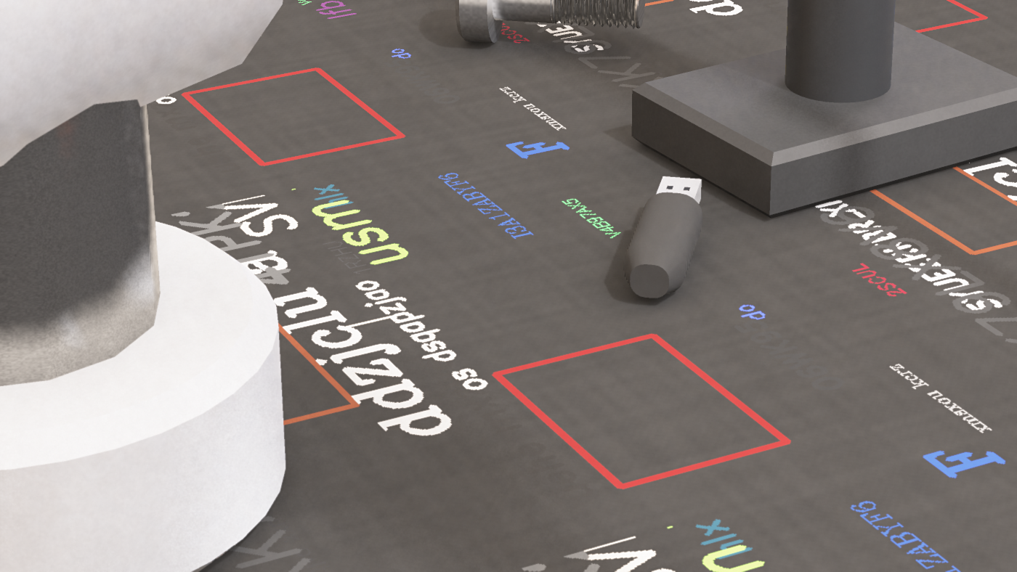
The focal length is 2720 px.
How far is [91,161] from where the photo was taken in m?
0.422

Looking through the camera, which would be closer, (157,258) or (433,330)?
(157,258)

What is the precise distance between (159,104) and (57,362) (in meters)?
0.206

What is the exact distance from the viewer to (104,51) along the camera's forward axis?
16.09 inches

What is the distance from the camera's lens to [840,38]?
580 mm

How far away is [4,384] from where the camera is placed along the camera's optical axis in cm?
42.9

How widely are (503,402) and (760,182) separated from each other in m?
0.097

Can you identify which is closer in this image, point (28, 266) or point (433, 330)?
point (28, 266)

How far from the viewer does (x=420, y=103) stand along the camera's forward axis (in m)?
0.628

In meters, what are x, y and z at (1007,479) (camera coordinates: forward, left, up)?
(0.469, -0.086, -0.033)

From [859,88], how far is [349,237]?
0.378 feet

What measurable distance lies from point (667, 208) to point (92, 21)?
17.2 centimetres

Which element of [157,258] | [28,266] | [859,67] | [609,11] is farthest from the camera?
[609,11]

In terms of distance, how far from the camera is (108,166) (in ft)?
1.396

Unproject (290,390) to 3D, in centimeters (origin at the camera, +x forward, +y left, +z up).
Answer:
(50.1, 4.0, -1.9)

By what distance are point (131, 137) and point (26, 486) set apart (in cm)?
5.8

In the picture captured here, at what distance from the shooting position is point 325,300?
1.755 feet

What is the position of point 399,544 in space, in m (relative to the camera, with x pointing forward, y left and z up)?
(0.452, 0.018, -0.043)

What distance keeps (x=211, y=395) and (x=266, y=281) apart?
0.372ft

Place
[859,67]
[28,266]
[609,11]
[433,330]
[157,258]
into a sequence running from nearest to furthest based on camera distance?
[28,266] < [157,258] < [433,330] < [859,67] < [609,11]

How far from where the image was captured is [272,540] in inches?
17.85

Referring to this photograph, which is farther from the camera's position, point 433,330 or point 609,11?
point 609,11

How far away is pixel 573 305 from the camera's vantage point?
20.94 inches
